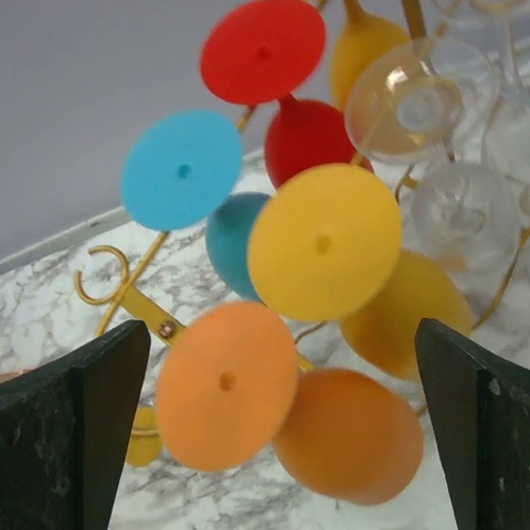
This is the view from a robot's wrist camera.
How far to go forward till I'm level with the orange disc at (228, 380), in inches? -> About 0.7 inches.
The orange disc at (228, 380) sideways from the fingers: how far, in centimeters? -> Left by 2.7 centimeters.
